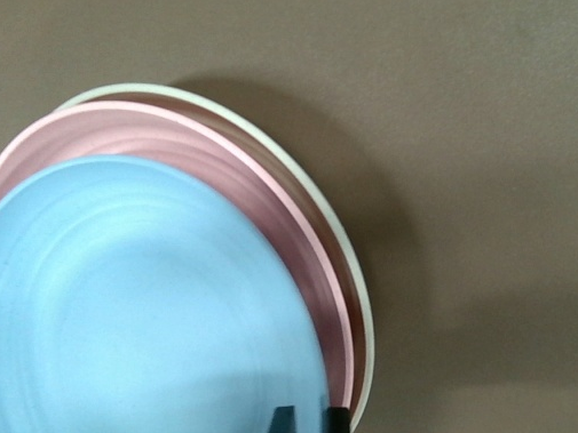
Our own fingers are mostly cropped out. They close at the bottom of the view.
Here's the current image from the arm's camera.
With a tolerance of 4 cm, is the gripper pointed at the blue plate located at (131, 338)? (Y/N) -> N
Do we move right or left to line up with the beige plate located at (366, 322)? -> right
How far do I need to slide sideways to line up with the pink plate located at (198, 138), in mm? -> left 43
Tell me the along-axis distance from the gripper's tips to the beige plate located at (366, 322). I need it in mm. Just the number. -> 26
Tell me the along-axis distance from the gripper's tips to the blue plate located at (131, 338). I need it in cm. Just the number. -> 3.4
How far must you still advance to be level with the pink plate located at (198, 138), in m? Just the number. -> 0.019
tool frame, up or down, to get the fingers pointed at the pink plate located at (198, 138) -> up
